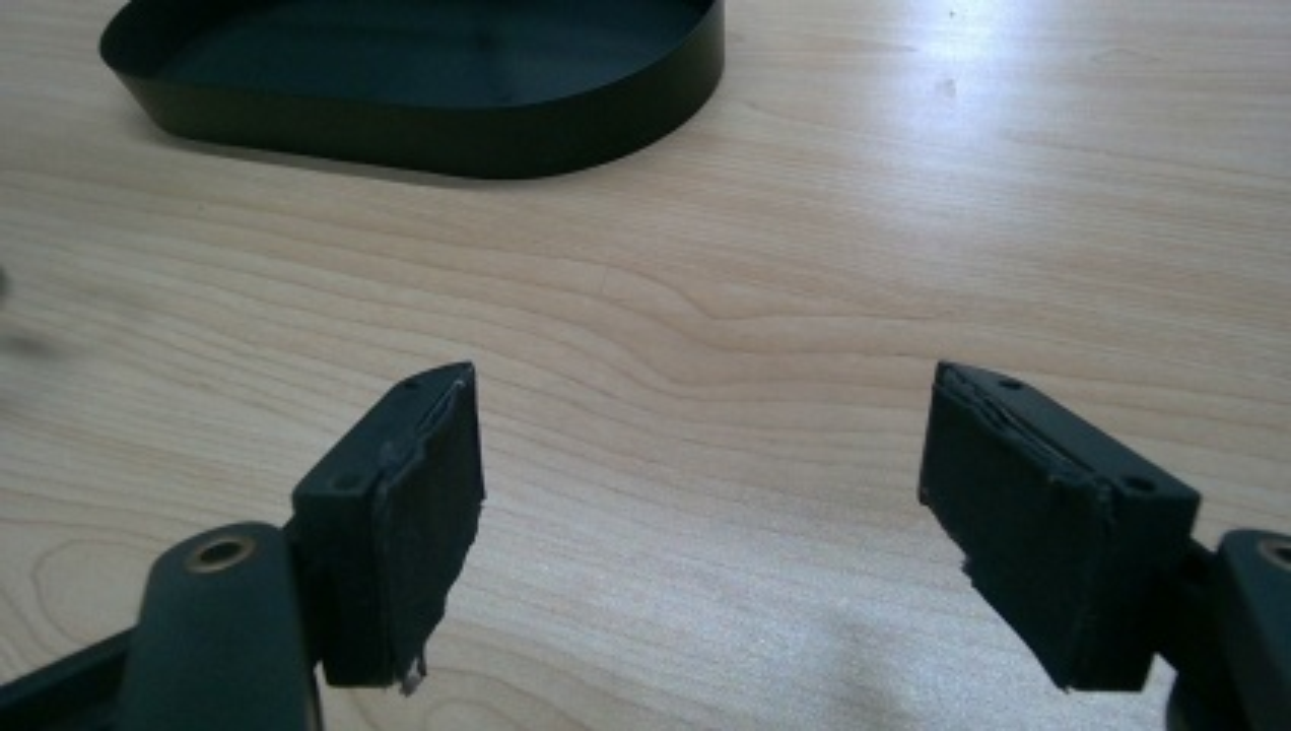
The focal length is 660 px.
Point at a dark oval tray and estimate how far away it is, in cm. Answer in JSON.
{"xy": [458, 86], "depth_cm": 28.9}
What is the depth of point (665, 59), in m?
0.231
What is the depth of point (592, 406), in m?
0.180
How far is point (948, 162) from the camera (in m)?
0.223
